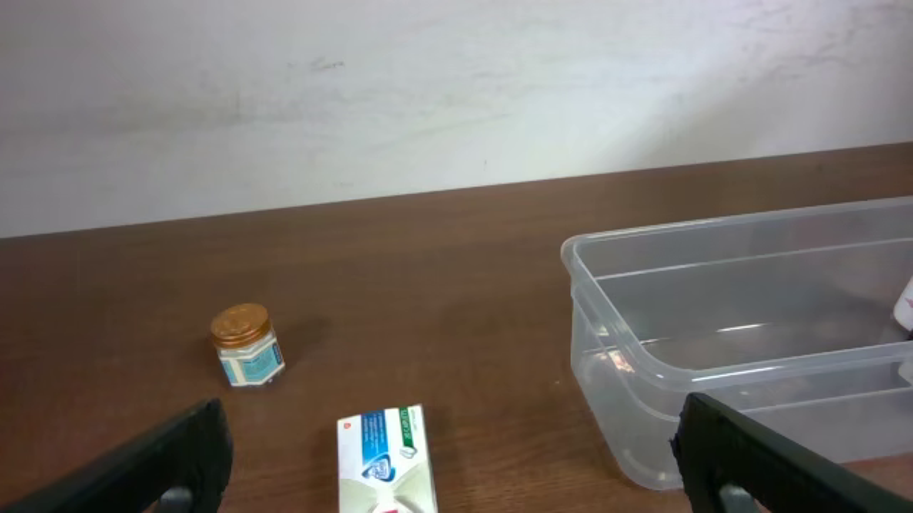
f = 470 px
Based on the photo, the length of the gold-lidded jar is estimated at 5.7 cm.
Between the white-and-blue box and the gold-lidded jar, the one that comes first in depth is the white-and-blue box.
